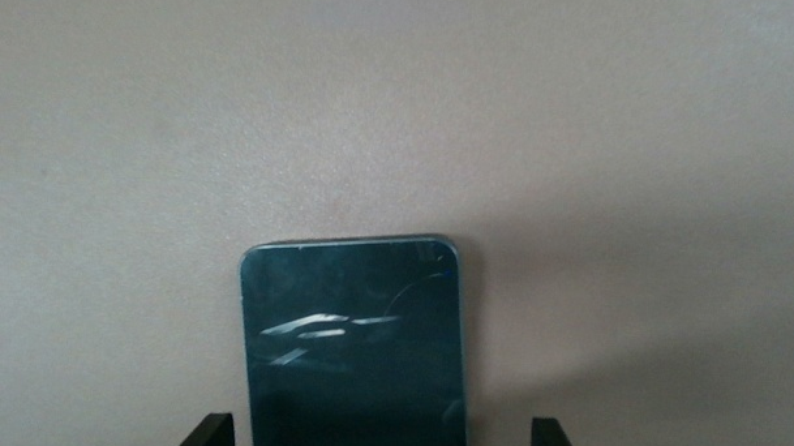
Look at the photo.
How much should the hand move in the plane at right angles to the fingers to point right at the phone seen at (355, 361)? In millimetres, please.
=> Left: 11 millimeters, then up: 21 millimeters.
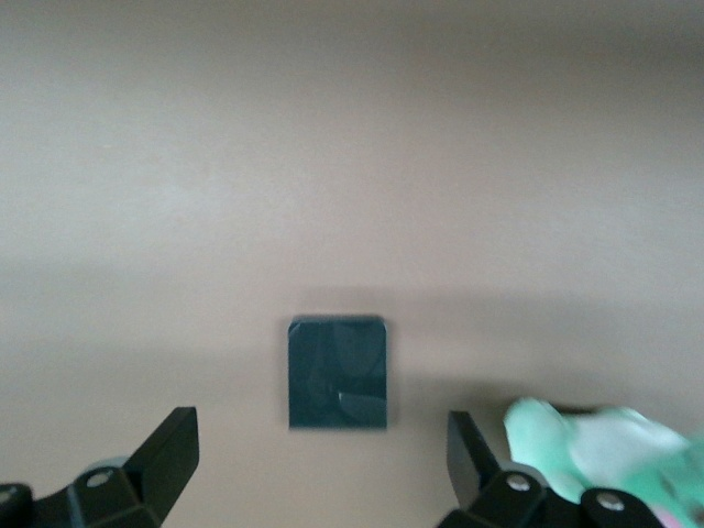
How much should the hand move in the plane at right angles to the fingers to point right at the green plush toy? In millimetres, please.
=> Right: 151 millimeters, then down: 55 millimeters.
